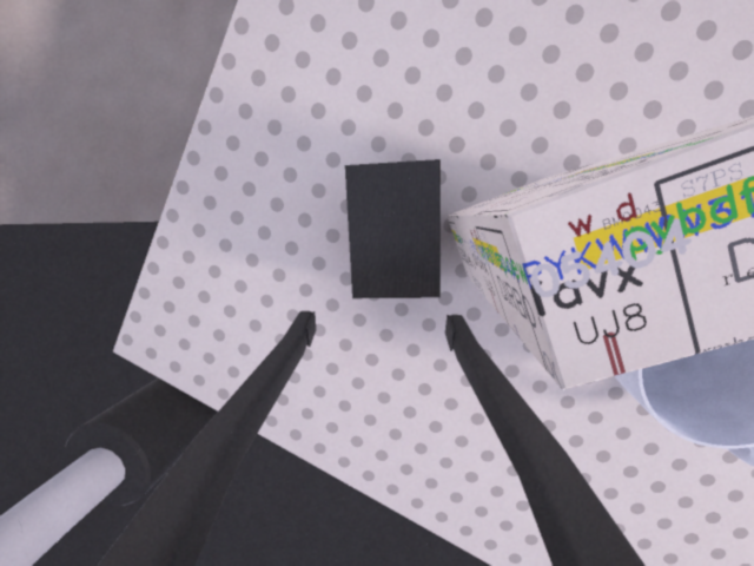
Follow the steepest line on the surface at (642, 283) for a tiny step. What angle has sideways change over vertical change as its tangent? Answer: 90 degrees.
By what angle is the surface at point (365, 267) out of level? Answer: 0 degrees.
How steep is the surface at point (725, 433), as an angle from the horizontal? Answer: 87 degrees.
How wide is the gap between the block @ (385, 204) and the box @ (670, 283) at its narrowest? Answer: 0.8 cm.
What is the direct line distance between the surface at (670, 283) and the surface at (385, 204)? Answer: 14.5 cm.
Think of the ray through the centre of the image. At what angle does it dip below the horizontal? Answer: 77 degrees.
